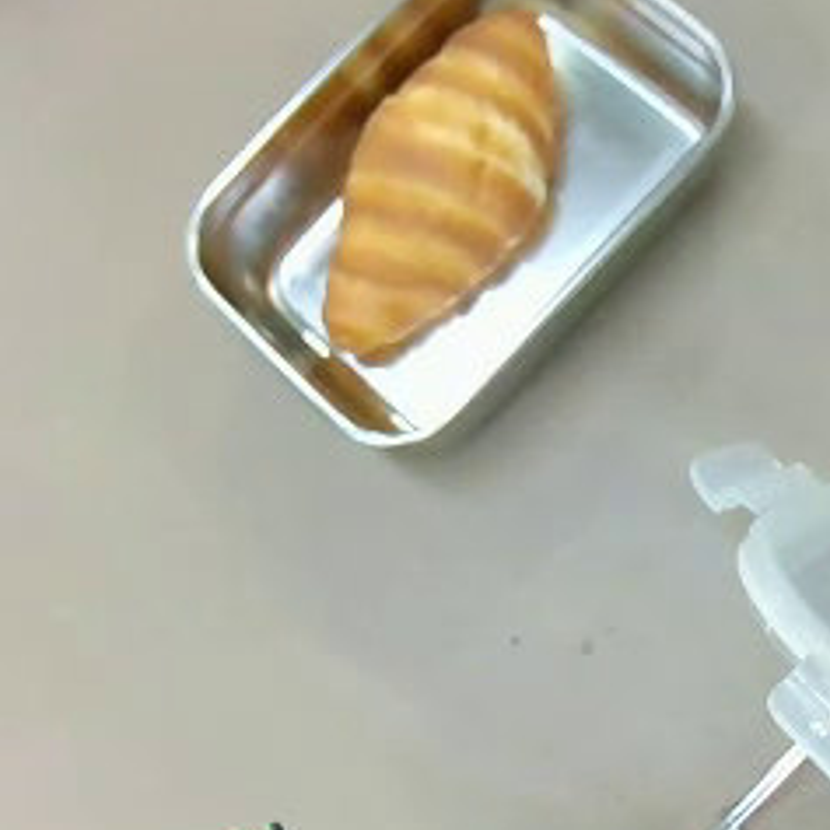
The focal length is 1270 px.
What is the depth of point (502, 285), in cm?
47.1
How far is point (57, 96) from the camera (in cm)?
52.5
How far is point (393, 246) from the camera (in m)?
0.45
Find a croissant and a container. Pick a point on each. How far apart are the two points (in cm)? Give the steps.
Croissant: at (457, 166), depth ≈ 43.9 cm
Container: at (642, 71), depth ≈ 46.9 cm
Difference in the image plane ≈ 8.1 cm
Depth difference = 46.9 - 43.9 = 3.0 cm
Straight-line distance = √(difference in the image plane² + depth difference²) = √(8.1² + 3.0²) = 8.6 cm
